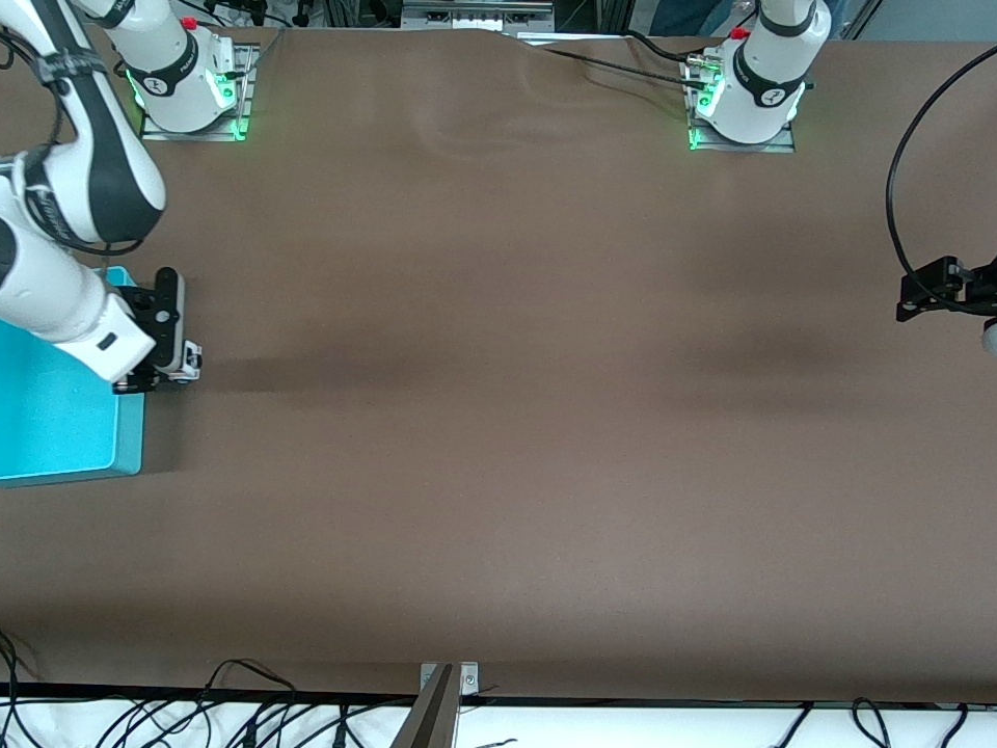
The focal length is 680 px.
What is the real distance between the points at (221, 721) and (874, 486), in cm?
102.9
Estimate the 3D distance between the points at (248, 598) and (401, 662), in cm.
24.2
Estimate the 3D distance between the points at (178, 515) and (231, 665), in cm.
23.4
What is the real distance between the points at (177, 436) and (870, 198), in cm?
125.7
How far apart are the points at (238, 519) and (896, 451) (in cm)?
102.9
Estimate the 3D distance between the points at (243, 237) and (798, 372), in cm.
96.4
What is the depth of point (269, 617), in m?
0.986
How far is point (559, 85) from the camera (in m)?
1.262
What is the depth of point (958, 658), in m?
0.971
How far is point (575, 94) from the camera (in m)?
1.258
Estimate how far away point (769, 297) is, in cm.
114.6
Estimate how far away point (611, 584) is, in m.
0.997
